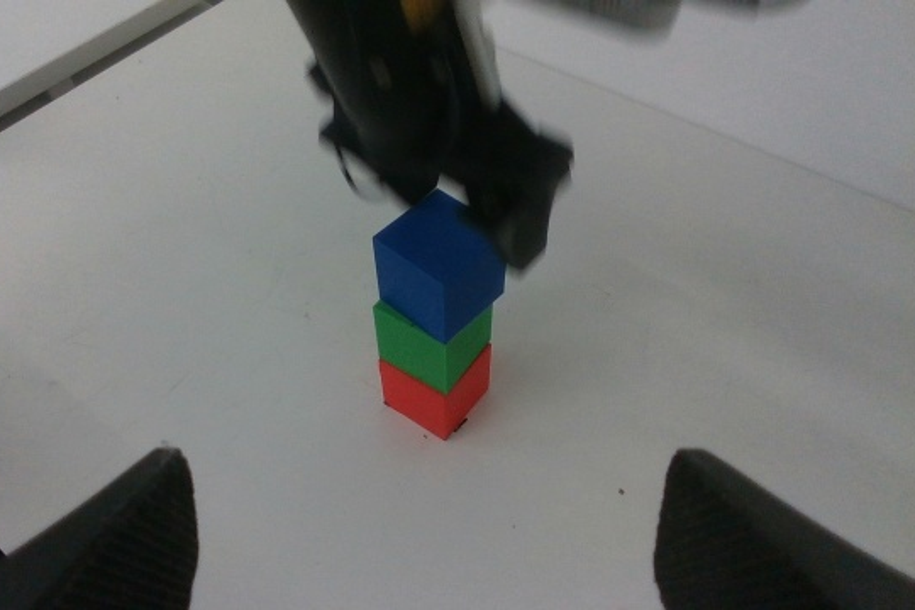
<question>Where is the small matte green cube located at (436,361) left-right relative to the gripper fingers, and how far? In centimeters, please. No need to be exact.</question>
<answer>Roughly 2 cm to the right for the small matte green cube located at (436,361).</answer>
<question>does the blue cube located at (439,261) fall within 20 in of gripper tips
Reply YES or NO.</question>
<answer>YES</answer>
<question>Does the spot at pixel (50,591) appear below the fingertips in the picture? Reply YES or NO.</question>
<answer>YES.</answer>
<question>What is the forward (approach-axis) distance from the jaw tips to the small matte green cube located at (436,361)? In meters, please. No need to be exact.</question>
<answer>0.29 m forward.</answer>
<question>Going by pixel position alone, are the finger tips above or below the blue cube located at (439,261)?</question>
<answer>In the picture, the finger tips are below the blue cube located at (439,261).</answer>
